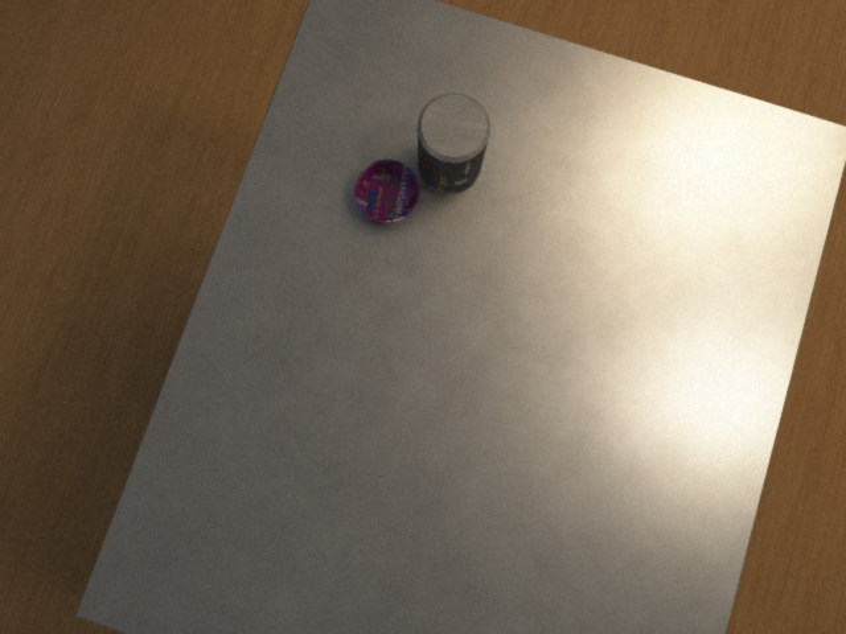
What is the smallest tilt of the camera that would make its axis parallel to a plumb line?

Approximately 8 degrees.

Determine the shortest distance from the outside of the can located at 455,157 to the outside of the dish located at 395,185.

Approximately 0.007 m.

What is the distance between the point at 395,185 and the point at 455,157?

Approximately 0.125 m.

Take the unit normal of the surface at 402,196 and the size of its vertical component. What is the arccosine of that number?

Approximately 1 degree.

